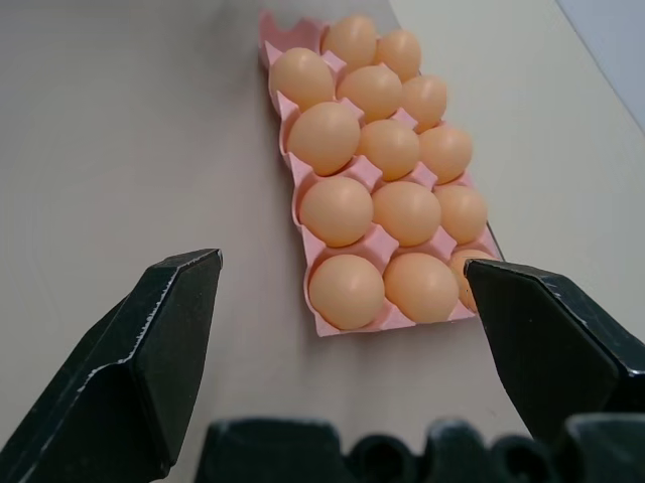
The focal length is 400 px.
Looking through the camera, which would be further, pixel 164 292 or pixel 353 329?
pixel 353 329

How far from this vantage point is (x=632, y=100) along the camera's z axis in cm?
50.8

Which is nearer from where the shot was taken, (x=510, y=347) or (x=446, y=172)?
(x=510, y=347)

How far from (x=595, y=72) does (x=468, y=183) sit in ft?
1.43

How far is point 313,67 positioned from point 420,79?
89 millimetres

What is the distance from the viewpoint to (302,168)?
226 mm

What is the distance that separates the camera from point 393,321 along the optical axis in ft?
0.69

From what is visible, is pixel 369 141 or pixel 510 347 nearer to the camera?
pixel 510 347

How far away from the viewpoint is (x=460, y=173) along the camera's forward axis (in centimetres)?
27.9

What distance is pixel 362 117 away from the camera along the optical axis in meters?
0.26

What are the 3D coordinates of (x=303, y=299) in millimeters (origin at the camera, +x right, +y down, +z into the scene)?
(-7, 33, 226)

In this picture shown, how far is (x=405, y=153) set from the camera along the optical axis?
9.67 inches

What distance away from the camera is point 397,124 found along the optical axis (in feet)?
0.83

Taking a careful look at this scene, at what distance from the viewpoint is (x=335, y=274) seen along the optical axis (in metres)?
0.20

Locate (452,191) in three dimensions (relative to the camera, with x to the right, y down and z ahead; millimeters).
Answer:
(87, -32, 255)

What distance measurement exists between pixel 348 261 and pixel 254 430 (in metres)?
0.16

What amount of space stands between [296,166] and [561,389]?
0.592 feet

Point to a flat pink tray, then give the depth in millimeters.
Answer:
(299, 206), 224 millimeters
